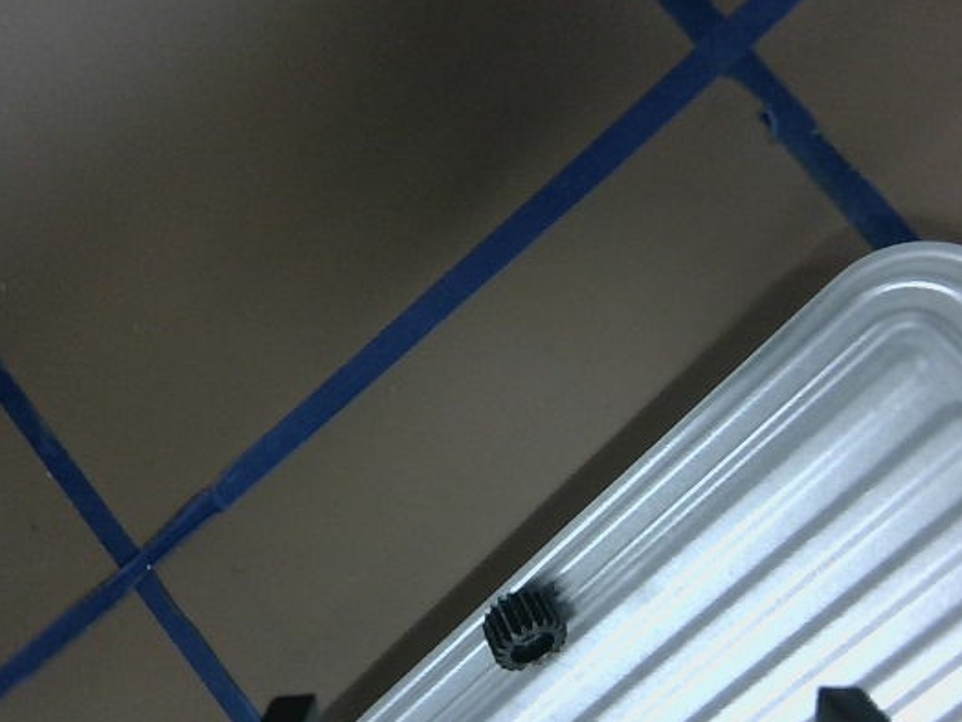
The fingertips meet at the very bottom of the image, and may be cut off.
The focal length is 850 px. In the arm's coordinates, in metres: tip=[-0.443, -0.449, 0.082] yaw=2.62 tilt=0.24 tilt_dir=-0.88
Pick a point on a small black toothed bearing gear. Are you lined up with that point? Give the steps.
Small black toothed bearing gear: pixel (522, 623)
Where the gripper would land: (610, 601)
Error right in the image ≈ -0.022 m
Error up in the image ≈ -0.004 m
Image right, in the arm's axes = (cos(yaw), sin(yaw)) = (cos(2.62), sin(2.62)) = (-0.867, 0.498)
Image up, in the arm's axes = (-sin(yaw), cos(yaw)) = (-0.498, -0.867)
Move = error right * image right + error up * image up = -0.022 * (-0.867, 0.498) + (-0.004) * (-0.498, -0.867) = (0.021, -0.007) m
New position = tip + move = (-0.443, -0.449) + (0.021, -0.007) = (-0.422, -0.456) m
Distance to move = sqrt(0.021^2 + (-0.007)^2) = 0.022 m
Lined up (within 0.02 m)? 0.022 >= 0.02, so no
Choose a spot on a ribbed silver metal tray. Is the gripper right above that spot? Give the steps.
Ribbed silver metal tray: pixel (860, 517)
Where the gripper would land: (610, 601)
Error right in the image ≈ 0.067 m
Error up in the image ≈ 0.024 m
Image right, in the arm's axes = (cos(yaw), sin(yaw)) = (cos(2.62), sin(2.62)) = (-0.867, 0.498)
Image up, in the arm's axes = (-sin(yaw), cos(yaw)) = (-0.498, -0.867)
Move = error right * image right + error up * image up = 0.067 * (-0.867, 0.498) + 0.024 * (-0.498, -0.867) = (-0.070, 0.013) m
New position = tip + move = (-0.443, -0.449) + (-0.070, 0.013) = (-0.513, -0.436) m
Distance to move = sqrt((-0.070)^2 + 0.013^2) = 0.071 m
Lined up (within 0.02 m)? 0.071 >= 0.02, so no
